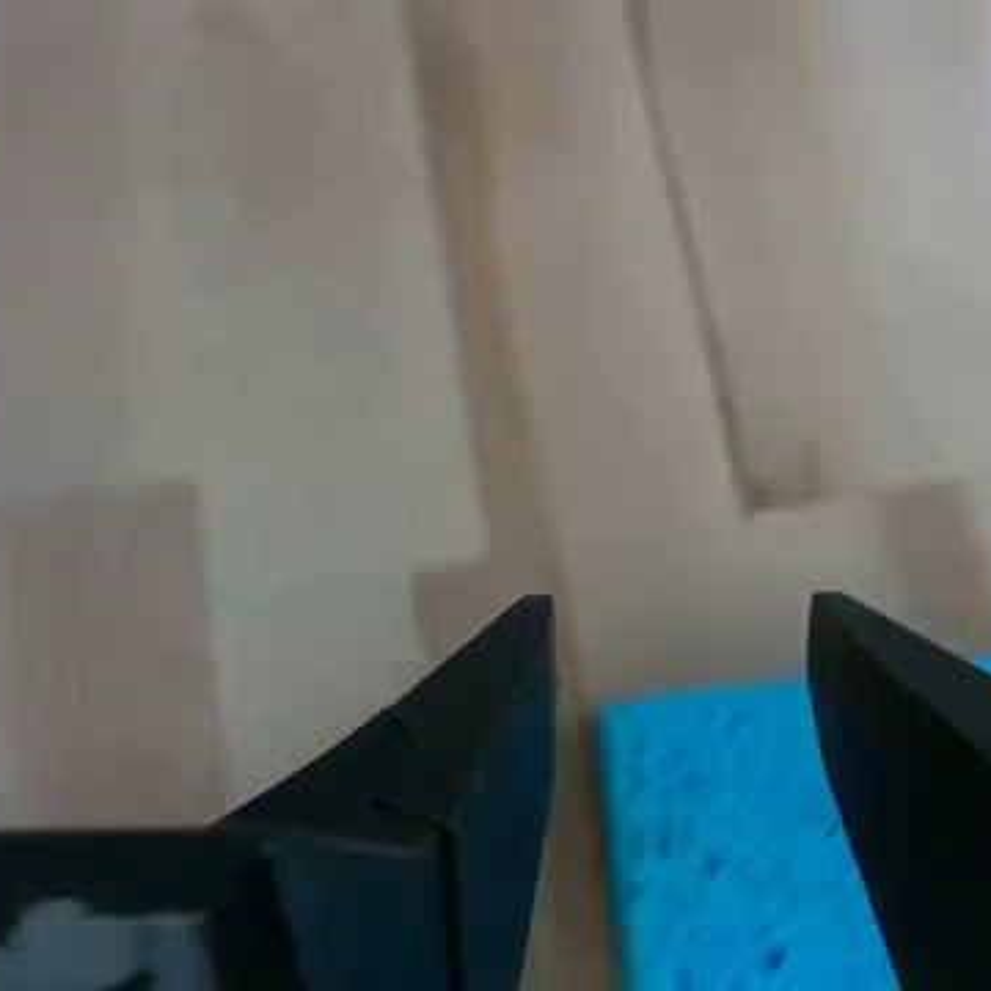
How much do I need to move up or down, in my own frame, to center the gripper on the blue sponge located at 739,832? Reply in plain English.
On the wrist cam picture, the blue sponge located at 739,832 is away from where the fingers aim, vertically, by 4 centimeters down.
please estimate depth for the blue sponge located at 739,832
Reply in plain English.
Along the camera's viewing axis, the blue sponge located at 739,832 is 14 centimeters out.
